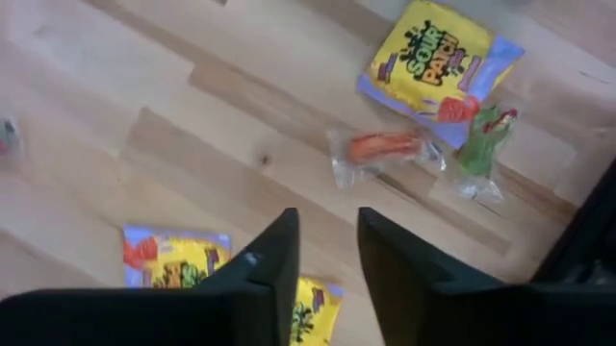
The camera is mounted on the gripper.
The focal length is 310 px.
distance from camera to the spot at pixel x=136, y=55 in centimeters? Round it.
approximately 22 cm

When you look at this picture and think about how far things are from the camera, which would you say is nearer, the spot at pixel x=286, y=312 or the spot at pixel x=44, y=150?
the spot at pixel x=286, y=312

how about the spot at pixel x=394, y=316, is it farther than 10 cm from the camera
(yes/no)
no

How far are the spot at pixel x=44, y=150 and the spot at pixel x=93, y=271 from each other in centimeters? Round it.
approximately 10 cm

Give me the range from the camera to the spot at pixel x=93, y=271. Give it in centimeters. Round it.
approximately 24 cm

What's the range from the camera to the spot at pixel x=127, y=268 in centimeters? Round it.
approximately 23 cm

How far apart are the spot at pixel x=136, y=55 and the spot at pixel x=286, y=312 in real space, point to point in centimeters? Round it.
approximately 22 cm

